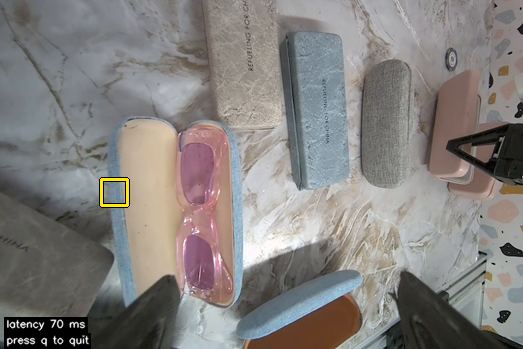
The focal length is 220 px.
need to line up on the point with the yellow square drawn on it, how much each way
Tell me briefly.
Correction is 11.6 centimetres left and 0.1 centimetres up.
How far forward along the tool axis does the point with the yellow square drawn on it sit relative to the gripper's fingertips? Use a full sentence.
The point with the yellow square drawn on it is 6.2 centimetres ahead.
